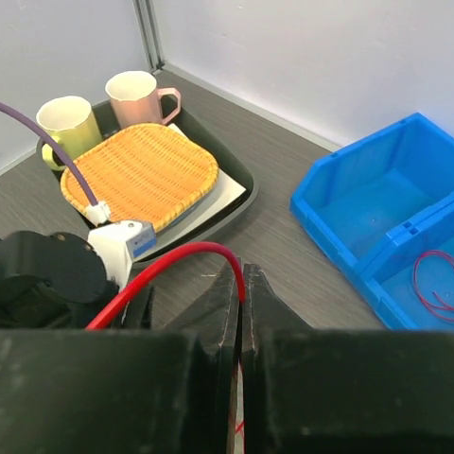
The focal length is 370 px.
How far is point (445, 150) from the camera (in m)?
0.542
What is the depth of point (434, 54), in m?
0.497
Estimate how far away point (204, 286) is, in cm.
52.7
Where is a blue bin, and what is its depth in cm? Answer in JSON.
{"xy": [370, 191], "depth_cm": 61.7}
